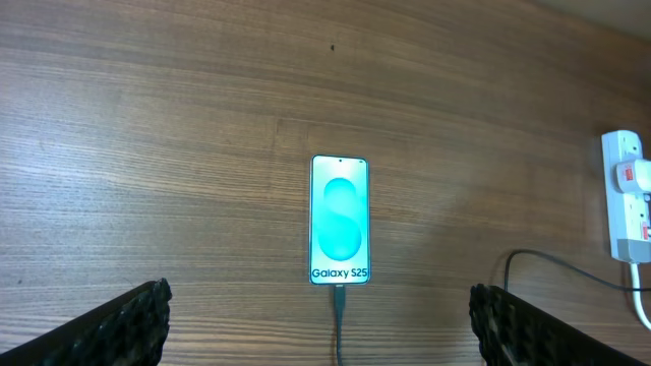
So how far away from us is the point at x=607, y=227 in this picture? It's about 50.9 centimetres away.
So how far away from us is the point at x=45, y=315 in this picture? It's about 28.9 centimetres away.
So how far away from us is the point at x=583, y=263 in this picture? It's about 48.2 centimetres away.
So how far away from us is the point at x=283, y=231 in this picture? It's about 36.2 centimetres away.
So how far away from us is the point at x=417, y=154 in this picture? It's about 43.0 centimetres away.
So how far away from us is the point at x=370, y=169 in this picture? It's about 40.6 centimetres away.
